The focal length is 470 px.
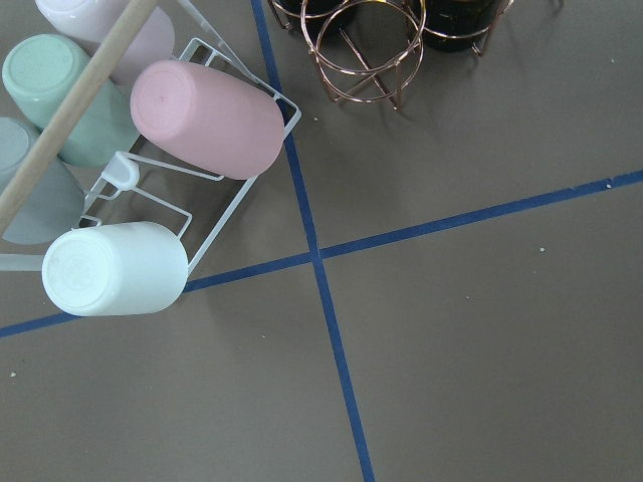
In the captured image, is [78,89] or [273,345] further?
[273,345]

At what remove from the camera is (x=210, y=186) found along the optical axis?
16.62 inches

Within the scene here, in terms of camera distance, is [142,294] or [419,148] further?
[419,148]

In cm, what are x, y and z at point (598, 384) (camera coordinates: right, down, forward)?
(23.4, 11.9, 39.2)

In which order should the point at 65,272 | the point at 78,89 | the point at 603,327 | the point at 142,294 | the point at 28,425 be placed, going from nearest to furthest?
1. the point at 78,89
2. the point at 65,272
3. the point at 142,294
4. the point at 603,327
5. the point at 28,425

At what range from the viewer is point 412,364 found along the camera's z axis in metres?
0.407

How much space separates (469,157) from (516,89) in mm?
68

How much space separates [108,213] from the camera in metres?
0.434

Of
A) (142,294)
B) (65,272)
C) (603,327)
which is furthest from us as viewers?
(603,327)

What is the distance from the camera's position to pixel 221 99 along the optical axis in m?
0.286

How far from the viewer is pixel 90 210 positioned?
43.5cm

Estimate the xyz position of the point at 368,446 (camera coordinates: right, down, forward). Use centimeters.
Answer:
(4.1, 18.0, 41.3)

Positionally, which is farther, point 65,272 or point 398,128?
point 398,128

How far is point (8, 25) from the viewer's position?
1.453 ft

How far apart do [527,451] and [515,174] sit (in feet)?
0.780

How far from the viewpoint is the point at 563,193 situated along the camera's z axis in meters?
0.392

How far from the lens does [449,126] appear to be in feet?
1.314

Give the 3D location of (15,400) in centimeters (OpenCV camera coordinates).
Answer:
(-29.3, 15.1, 44.5)

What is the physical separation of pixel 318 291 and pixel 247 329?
7.4 cm

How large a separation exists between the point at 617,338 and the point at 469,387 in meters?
0.129

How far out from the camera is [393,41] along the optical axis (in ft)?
1.327

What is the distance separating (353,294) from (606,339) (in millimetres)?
215

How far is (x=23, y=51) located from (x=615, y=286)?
0.468 meters
